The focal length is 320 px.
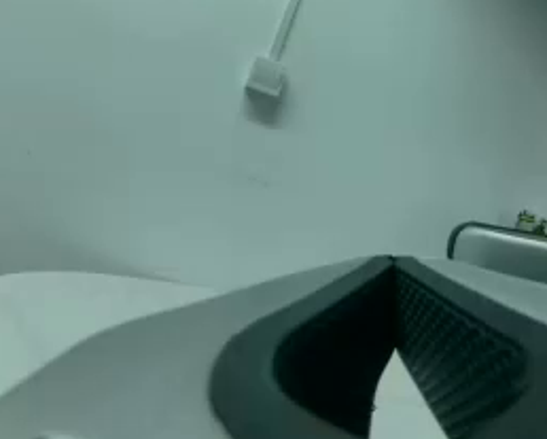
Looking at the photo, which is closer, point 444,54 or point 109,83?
point 109,83

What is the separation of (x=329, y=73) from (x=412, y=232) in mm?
582

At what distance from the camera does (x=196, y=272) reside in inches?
36.26

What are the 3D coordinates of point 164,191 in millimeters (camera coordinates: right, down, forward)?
(-271, -59, 840)

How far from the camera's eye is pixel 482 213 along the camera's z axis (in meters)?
1.056

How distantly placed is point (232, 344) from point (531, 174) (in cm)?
145.4

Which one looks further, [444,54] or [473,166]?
[473,166]

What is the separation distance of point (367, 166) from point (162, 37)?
2.144ft

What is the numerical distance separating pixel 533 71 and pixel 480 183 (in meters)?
0.554

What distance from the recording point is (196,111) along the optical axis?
30.95 inches

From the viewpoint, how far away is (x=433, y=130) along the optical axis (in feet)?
2.985

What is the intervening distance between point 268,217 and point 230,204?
0.348 feet

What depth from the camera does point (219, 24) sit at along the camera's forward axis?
717 millimetres

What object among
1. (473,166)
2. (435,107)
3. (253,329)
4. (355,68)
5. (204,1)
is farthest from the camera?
(473,166)

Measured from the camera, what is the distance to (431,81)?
33.54 inches

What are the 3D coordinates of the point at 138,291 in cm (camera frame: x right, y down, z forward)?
(-32.2, 18.0, 83.1)

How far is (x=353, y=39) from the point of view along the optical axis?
77.3 cm

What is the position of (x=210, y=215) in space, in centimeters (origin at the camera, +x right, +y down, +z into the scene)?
(-15.9, -0.8, 87.8)

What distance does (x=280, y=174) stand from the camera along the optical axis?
2.867ft

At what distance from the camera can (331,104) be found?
2.722 feet

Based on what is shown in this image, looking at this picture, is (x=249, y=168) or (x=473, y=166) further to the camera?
(x=473, y=166)

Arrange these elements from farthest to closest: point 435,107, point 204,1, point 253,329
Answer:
point 435,107 → point 204,1 → point 253,329

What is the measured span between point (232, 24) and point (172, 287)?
0.679 meters
